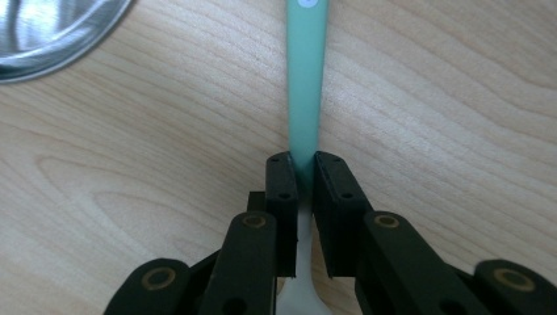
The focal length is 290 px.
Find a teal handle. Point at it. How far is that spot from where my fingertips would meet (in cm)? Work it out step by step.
Where the fingertips would meet: at (300, 179), depth ~ 11.2 cm
Teal handle: at (306, 19), depth ~ 7.8 cm
Ahead = object depth - fingertip depth = 7.8 - 11.2 = -3.4 cm
Right of the fingertips ~ -0.1 cm
Down from the fingertips ~ -4.6 cm
Total distance = sqrt(ahead**2 + right**2 + down**2) = sqrt((-3.4)**2 + (-0.1)**2 + (-4.6)**2) = 5.7 cm
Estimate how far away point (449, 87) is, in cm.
11.0
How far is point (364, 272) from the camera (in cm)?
7.2
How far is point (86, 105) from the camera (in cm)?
11.7
